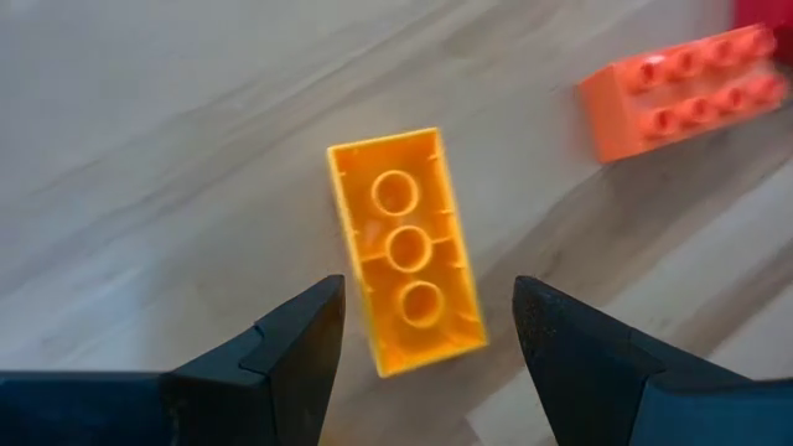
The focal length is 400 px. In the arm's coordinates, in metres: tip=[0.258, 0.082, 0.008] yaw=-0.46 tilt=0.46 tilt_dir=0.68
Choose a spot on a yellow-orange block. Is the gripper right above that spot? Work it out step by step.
Yellow-orange block: at (408, 253)
Spot straight below the gripper: (431, 294)
Gap right in the image ≈ -0.006 m
Gap up in the image ≈ 0.012 m
Image right, in the arm's axes = (cos(yaw), sin(yaw)) = (cos(-0.46), sin(-0.46)) = (0.896, -0.444)
Image up, in the arm's axes = (-sin(yaw), cos(yaw)) = (0.444, 0.896)
Move = gap right · image right + gap up · image up = -0.006 · (0.896, -0.444) + 0.012 · (0.444, 0.896) = (0.000, 0.013) m
New position = tip + move = (0.258, 0.082) + (0.000, 0.013) = (0.258, 0.095) m
Distance to move = √(0.000² + 0.013²) = 0.013 m
Lined up (within 0.02 m)? 0.013 < 0.02, so yes
